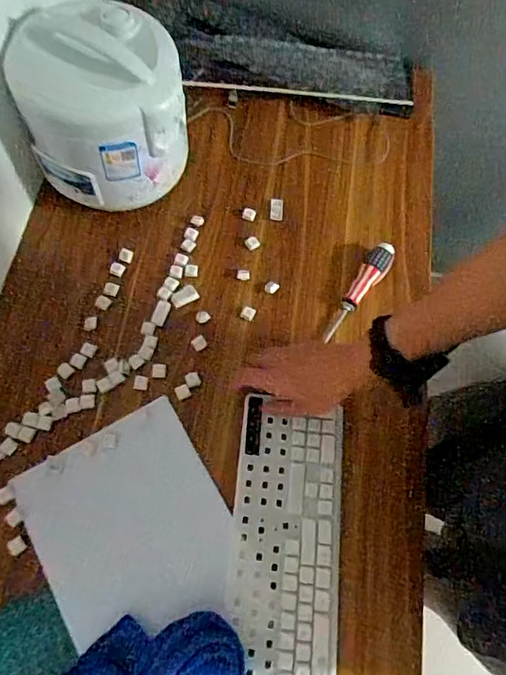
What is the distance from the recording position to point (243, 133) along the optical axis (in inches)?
35.28

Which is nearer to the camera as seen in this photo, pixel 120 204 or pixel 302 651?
pixel 302 651

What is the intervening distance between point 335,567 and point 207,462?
0.192 meters

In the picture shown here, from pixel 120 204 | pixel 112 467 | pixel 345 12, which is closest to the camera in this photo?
pixel 112 467

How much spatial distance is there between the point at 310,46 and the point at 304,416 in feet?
2.081

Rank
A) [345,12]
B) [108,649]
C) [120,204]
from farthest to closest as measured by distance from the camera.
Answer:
1. [345,12]
2. [120,204]
3. [108,649]

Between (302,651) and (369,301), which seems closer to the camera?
(302,651)

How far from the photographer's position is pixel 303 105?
2.812 feet

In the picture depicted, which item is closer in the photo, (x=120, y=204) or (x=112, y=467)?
(x=112, y=467)

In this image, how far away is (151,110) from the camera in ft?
2.020

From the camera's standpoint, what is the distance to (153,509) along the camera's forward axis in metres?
0.617

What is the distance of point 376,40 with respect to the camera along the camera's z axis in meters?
0.882

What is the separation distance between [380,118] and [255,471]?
2.061ft

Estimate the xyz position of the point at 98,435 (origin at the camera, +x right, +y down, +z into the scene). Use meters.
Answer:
(-0.192, 0.122, 0.652)

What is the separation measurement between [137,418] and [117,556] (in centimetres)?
15.9

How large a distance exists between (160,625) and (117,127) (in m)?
0.571

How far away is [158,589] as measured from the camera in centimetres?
58.5

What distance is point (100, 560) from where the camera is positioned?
59.3 centimetres

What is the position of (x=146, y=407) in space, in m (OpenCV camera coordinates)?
(-0.136, 0.089, 0.665)

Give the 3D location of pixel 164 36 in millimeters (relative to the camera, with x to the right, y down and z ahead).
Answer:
(-114, -387, 652)

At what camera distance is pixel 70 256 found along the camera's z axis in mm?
756

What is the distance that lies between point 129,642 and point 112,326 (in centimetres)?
37.8

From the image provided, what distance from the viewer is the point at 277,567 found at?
0.598m
